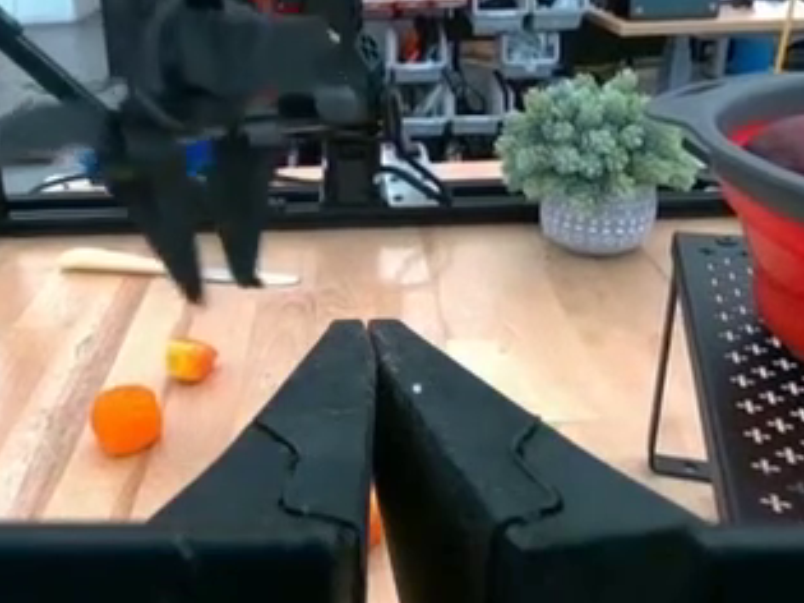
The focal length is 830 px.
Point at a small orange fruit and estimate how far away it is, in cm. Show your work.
Position in the image: (128, 420)
Endpoints: (93, 430), (158, 409)
Span in pixels = sqrt((158 - 93)^2 + (430 - 409)^2) = 68 px
Physical span ≈ 4.0 cm
Depth = focal length * physical span / span in pixels = 830 * 4.0 / 68 = 48.8 cm
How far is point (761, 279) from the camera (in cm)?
29.8
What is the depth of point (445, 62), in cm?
231.0
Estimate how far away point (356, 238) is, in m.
0.764
